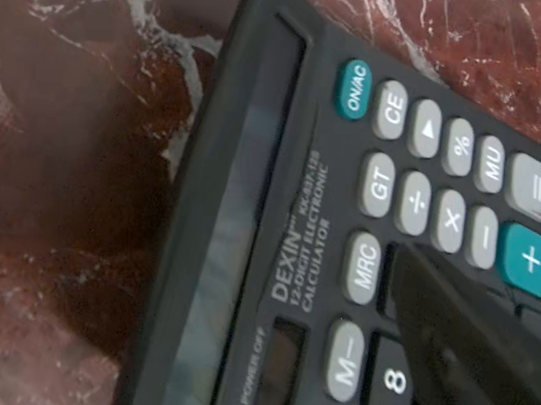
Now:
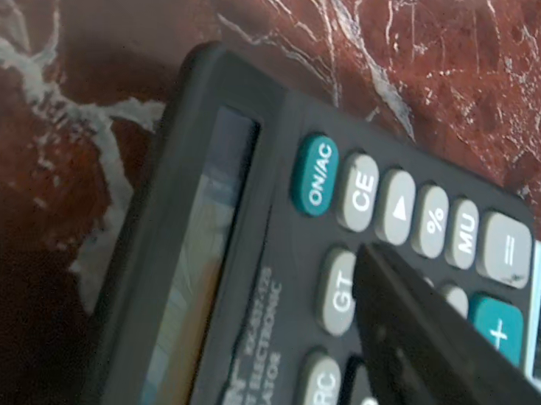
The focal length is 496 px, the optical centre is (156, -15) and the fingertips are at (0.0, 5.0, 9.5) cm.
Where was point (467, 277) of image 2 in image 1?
[496, 203]
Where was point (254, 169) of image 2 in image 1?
[302, 78]
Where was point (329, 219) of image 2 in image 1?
[366, 127]
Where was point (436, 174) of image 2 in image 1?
[463, 112]
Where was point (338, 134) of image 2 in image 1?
[373, 63]
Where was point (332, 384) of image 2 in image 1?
[373, 254]
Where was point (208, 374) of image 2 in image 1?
[269, 226]
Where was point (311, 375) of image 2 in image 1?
[354, 247]
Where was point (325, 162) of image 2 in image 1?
[361, 79]
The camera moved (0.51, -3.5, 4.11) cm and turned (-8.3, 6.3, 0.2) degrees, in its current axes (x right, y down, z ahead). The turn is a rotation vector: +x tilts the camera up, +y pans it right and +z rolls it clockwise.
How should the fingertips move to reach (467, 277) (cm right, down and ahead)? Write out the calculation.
In image 1: (496, 203)
Lens distortion: small
Corrected for the turn = (496, 203) rotated by (8.3, -6.3, -0.2) degrees = (408, 110)
Parallax in y = 110 - 277 = -167 px
Pixels from centre = 110 - (-15) = 125 px
Depth = (focal length · move down - pixels from centre · move ahead) / parallax = (496 · (-3.5) - 125 · 4.11) / (-167) = (-1736 - 513.75) / (-167) = -2249.75 / (-167) = 13.5 cm
Right of the camera ≈ 8.5 cm
Down from the camera ≈ 7.5 cm
Offset = (right, down, depth) - fingertips = (8.5, 7.5, 13.5) - (0.0, 5.0, 9.5) = (8.5, 2.5, 4.0) cm
Between the fingers? no
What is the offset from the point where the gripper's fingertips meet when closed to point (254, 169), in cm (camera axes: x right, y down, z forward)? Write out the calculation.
In image 1: (302, 78)
Lens distortion: small
Corrected for the turn = (302, 78) rotated by (8.3, -6.3, -0.2) degrees = (243, 3)
Parallax in y = 3 - 169 = -166 px
Pixels from centre = 3 - (-15) = 18 px
Depth = (focal length · move down - pixels from centre · move ahead) / parallax = (496 · (-3.5) - 18 · 4.11) / (-166) = (-1736 - 73.98) / (-166) = -1809.98 / (-166) = 10.9 cm
Right of the camera ≈ 2.2 cm
Down from the camera ≈ 3.8 cm
Offset = (right, down, depth) - fingertips = (2.2, 3.8, 10.9) - (0.0, 5.0, 9.5) = (2.2, -1.2, 1.4) cm
Between the fingers? no
